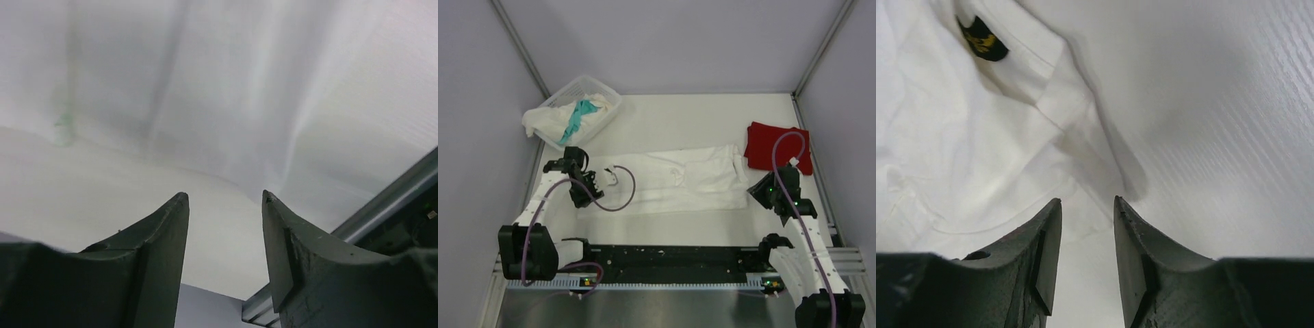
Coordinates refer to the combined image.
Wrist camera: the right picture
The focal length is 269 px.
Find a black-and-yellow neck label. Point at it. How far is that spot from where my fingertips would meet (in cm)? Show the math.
Where the fingertips would meet: pixel (1088, 202), depth ≈ 14.9 cm
Black-and-yellow neck label: pixel (982, 40), depth ≈ 19.5 cm
Ahead = object depth - fingertip depth = 19.5 - 14.9 = 4.6 cm
Right of the fingertips ≈ -7.9 cm
Down from the fingertips ≈ -11.2 cm
Straight-line distance = sqrt(ahead^2 + right^2 + down^2) = sqrt(4.6^2 + (-7.9)^2 + (-11.2)^2) = 14.5 cm
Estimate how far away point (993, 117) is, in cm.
22.2
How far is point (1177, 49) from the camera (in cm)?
14.7
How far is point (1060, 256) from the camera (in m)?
0.25
